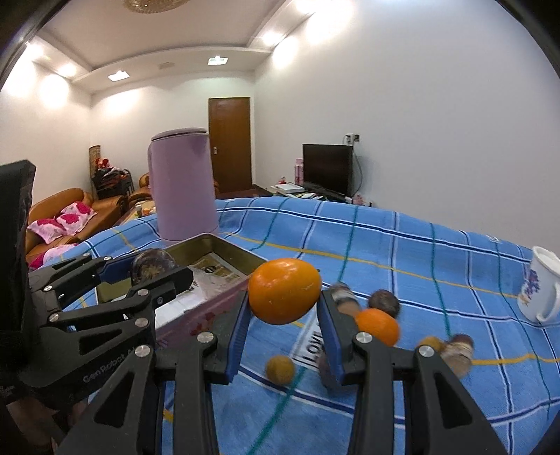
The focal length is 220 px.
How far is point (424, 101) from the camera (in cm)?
95.9
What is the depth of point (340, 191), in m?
1.820
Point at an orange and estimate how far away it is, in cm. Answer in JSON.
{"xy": [284, 288], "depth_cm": 10.1}
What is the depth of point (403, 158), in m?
1.281
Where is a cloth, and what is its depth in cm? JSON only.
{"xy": [393, 251], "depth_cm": 33.3}
